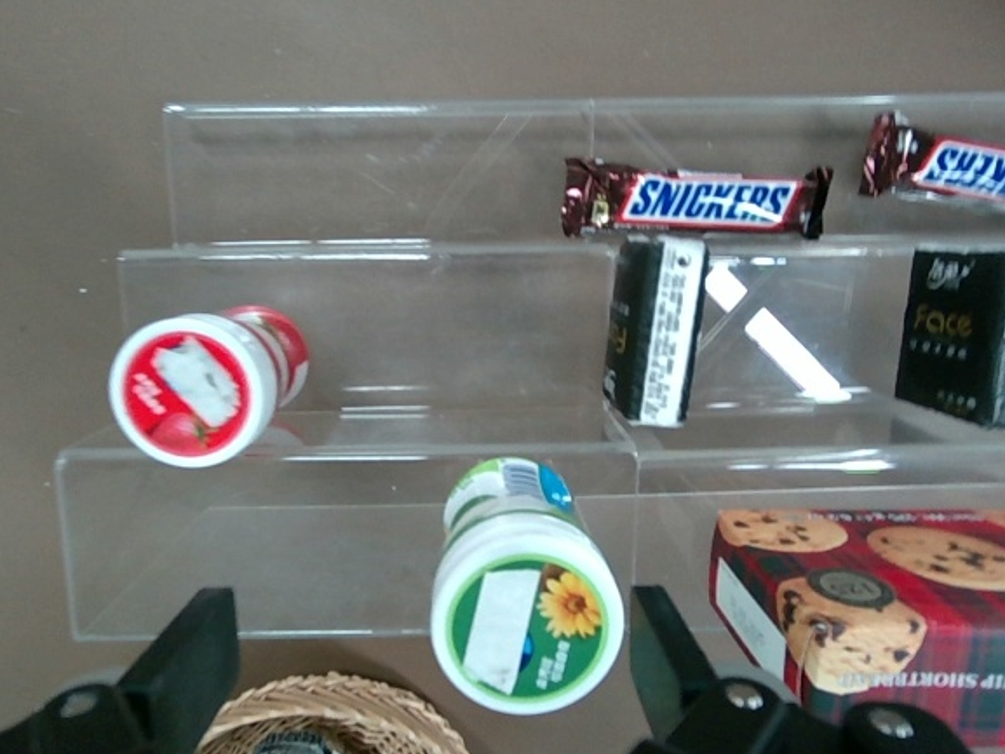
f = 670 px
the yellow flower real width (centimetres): 1.3
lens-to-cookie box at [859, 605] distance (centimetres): 19.8
